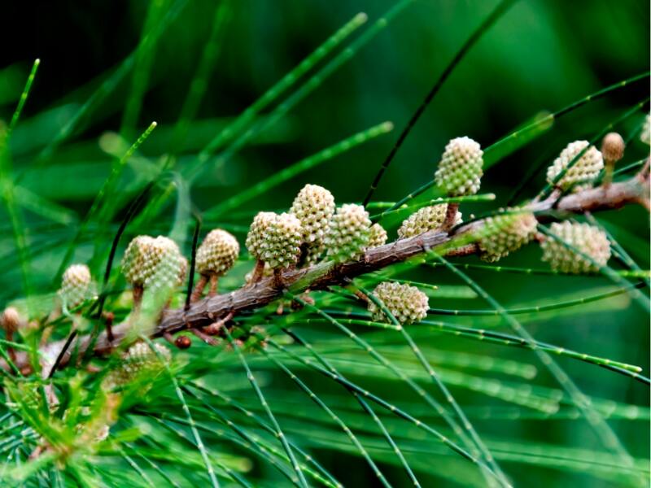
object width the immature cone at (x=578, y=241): 0.4 in
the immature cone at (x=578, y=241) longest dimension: 0.6 in
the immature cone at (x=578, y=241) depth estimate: 9.1 in
